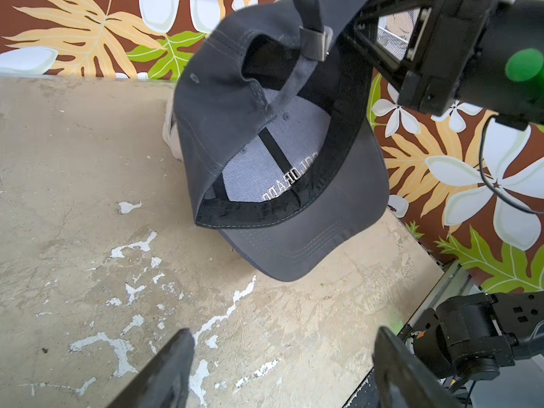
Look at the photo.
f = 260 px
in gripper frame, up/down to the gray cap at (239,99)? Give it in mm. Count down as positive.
-64
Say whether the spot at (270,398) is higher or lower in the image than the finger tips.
lower
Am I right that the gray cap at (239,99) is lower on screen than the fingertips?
no
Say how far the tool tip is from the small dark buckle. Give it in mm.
179
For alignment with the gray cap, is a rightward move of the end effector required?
no
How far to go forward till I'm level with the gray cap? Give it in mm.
144
